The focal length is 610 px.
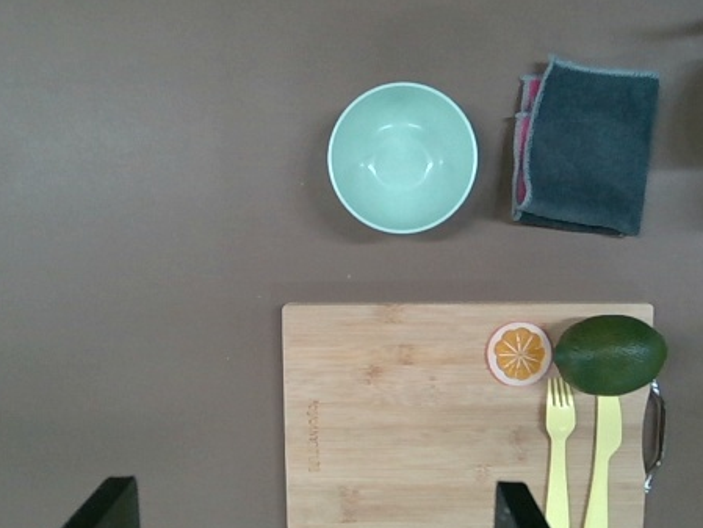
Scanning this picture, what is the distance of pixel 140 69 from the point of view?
545 millimetres

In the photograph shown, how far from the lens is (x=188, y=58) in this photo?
542 mm

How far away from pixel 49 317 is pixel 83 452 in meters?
0.133

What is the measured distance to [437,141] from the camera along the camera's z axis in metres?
0.512

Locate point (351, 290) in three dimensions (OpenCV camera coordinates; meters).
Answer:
(0.000, 0.024, 0.551)

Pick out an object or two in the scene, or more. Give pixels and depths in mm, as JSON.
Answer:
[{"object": "cutting board", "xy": [359, 484], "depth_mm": 552}]

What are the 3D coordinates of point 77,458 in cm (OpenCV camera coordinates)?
(-26.2, 18.6, 57.8)

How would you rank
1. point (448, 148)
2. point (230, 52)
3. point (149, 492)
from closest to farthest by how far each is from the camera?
point (448, 148)
point (230, 52)
point (149, 492)

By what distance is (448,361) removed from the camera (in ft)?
1.762

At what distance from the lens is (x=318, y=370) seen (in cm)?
54.5

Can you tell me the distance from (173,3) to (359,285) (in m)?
0.299

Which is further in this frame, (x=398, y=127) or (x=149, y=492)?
(x=149, y=492)

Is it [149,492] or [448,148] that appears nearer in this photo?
[448,148]

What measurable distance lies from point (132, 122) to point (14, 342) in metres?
0.235

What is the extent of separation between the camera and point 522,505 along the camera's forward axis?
5.13 inches

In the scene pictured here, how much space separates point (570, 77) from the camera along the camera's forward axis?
51.1 centimetres

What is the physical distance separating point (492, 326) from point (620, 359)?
0.359 ft

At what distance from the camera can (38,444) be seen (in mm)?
579
